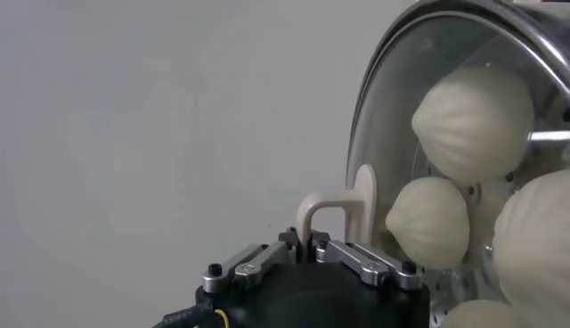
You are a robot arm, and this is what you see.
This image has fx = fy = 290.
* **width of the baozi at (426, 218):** 63 millimeters
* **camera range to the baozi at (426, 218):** 225 millimeters
